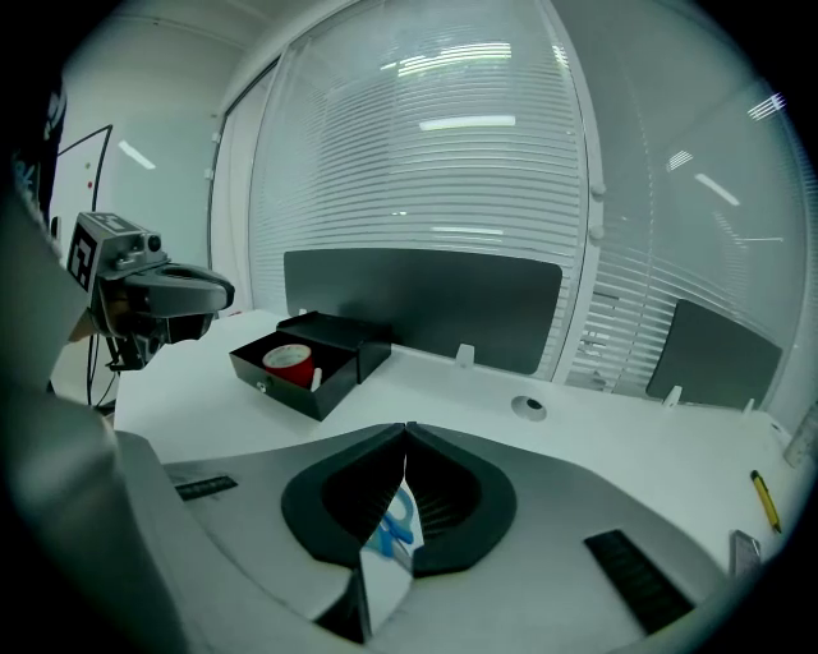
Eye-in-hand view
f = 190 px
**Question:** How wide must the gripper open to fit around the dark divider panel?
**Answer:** 23.2 cm.

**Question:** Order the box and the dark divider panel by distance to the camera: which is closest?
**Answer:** The box.

